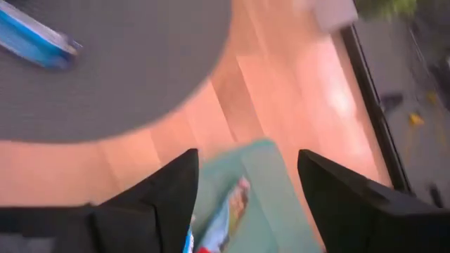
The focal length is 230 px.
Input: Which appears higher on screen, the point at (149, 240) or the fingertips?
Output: the fingertips
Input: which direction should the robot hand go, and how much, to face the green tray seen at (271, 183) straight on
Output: right 5.4 cm, down 12.9 cm
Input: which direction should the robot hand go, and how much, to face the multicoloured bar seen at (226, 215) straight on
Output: left 0.8 cm, down 13.4 cm
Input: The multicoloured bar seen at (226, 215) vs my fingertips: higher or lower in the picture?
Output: lower
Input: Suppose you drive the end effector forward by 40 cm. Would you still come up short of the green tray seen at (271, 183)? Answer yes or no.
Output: no
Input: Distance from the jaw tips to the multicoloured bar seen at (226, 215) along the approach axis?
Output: ~11.6 cm
